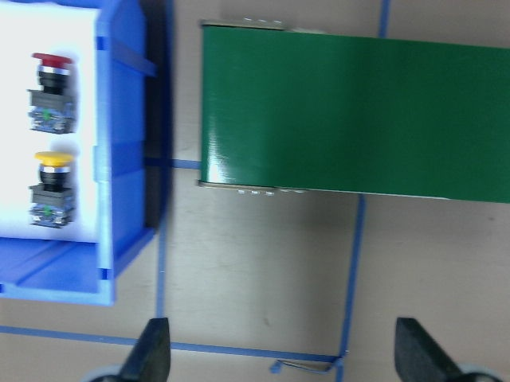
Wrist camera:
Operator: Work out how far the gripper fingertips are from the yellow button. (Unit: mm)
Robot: 333mm away.
